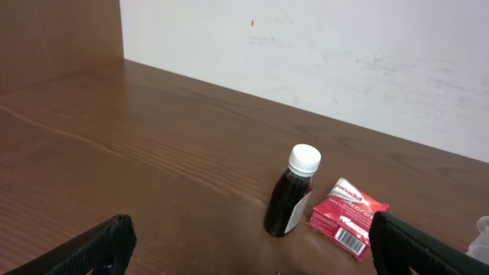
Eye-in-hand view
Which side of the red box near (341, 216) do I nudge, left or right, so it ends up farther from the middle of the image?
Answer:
left
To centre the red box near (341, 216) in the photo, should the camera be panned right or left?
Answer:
right
